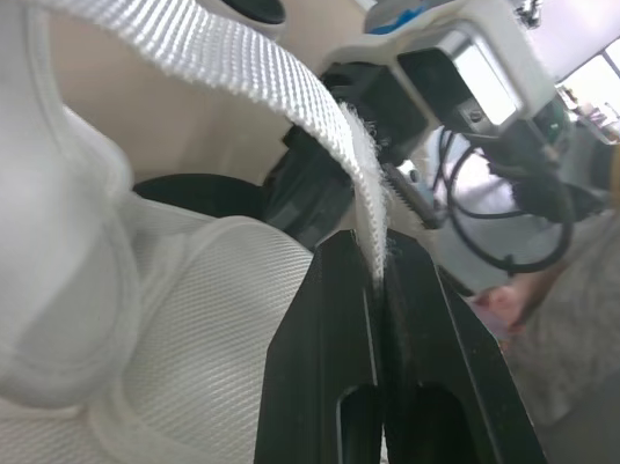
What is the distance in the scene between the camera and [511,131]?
0.181 meters

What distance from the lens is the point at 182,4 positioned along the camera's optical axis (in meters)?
0.070

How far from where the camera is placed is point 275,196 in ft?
0.601

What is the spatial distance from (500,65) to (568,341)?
0.843 metres

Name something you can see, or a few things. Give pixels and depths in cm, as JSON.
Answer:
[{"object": "white webbing strap", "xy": [241, 65], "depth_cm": 6.9}]

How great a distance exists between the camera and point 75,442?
90 mm

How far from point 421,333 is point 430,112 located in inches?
5.98

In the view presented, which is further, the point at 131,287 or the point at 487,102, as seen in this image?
the point at 487,102

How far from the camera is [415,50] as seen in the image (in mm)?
160

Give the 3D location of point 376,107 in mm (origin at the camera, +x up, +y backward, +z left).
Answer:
(53, -191, -28)

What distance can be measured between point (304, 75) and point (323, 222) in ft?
0.383

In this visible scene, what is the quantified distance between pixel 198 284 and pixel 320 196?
3.31 inches

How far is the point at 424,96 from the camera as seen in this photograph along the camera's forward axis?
186 millimetres

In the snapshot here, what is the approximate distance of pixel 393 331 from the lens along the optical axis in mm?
66

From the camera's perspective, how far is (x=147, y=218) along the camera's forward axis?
12.5 centimetres

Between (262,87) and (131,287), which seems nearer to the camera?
(262,87)

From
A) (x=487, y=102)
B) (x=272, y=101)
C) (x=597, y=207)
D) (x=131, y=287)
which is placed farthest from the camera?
(x=597, y=207)

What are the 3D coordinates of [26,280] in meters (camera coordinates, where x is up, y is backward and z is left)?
(-0.008, -0.081, 0.049)
